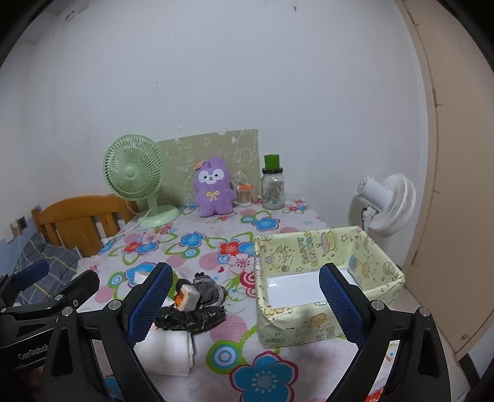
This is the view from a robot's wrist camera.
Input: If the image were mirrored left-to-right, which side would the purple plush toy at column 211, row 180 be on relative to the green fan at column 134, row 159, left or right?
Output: left
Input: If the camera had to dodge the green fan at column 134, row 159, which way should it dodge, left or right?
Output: right
